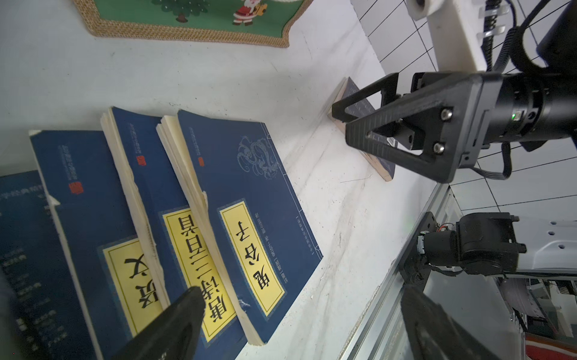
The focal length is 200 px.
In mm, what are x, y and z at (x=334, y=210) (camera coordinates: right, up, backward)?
(57, -43, -316)

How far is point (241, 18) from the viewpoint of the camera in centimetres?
26.1

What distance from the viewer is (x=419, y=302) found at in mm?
81

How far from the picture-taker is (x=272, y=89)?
30.2 centimetres

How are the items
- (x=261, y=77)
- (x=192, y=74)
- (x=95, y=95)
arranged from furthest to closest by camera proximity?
1. (x=261, y=77)
2. (x=192, y=74)
3. (x=95, y=95)

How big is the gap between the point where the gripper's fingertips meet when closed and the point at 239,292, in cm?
8.9

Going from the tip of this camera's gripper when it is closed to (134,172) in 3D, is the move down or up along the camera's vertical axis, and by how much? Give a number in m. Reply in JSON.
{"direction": "up", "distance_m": 0.056}

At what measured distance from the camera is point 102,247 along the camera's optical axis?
0.12 metres

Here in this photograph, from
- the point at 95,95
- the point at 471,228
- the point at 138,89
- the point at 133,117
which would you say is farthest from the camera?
the point at 471,228

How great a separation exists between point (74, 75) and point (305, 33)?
35.0cm

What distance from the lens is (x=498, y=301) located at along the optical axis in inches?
24.05

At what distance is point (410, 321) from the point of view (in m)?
0.09

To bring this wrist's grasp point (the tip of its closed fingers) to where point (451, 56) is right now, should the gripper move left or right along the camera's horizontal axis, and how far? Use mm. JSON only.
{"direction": "right", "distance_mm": 118}

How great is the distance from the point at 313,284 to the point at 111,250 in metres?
0.21

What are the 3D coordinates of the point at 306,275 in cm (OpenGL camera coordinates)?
(0.8, -9.9, -22.6)

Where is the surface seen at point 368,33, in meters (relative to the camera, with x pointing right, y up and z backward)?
(0.216, 0.430, -0.628)

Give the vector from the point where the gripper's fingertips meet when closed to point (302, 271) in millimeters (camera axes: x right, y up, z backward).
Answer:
(4, -44, -129)

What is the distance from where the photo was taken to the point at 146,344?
2.47 inches

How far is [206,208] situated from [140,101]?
0.422 ft

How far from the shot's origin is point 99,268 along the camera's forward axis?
122 millimetres

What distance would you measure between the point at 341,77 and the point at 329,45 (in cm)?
7.0

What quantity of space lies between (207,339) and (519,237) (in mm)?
446

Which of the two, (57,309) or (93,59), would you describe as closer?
(57,309)

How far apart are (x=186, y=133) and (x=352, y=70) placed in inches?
16.43

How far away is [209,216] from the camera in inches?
6.44

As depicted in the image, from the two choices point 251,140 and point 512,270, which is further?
point 512,270

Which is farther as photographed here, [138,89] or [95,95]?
[138,89]
